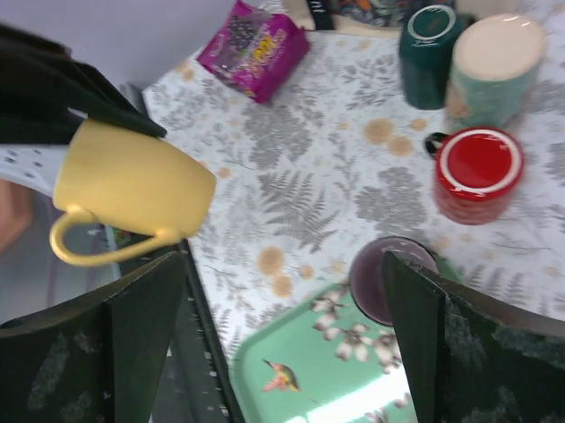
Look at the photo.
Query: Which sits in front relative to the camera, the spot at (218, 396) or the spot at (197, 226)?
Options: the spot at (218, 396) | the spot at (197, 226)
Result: the spot at (197, 226)
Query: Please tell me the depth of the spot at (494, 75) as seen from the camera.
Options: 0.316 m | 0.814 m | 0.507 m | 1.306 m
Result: 0.316 m
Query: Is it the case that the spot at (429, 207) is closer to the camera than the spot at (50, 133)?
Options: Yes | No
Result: No
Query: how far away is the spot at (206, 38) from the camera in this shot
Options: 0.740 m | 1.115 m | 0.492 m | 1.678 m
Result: 0.740 m
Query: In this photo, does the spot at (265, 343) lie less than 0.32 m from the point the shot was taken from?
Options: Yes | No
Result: No
